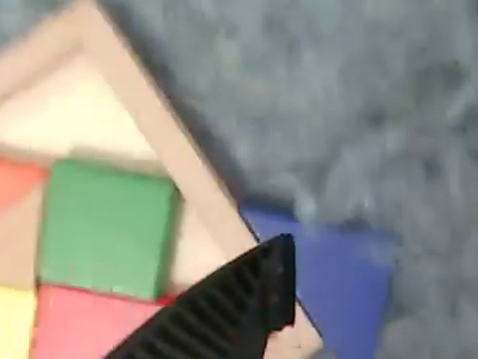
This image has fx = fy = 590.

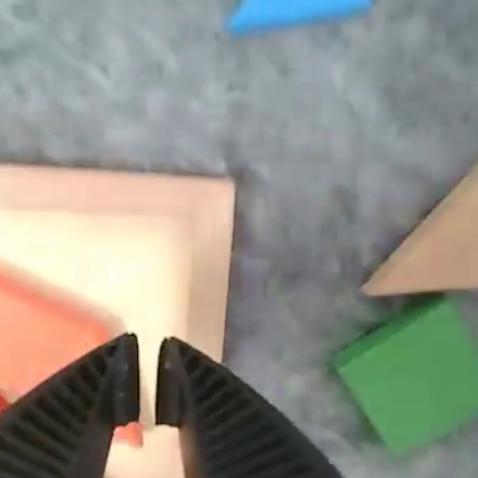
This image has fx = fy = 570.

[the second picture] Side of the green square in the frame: right.
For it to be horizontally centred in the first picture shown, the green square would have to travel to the right.
